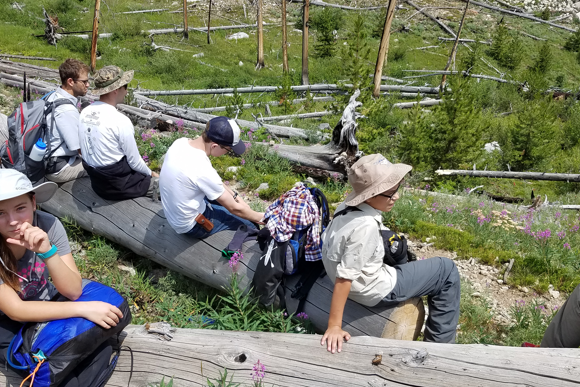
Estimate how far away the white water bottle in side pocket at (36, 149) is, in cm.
512.9
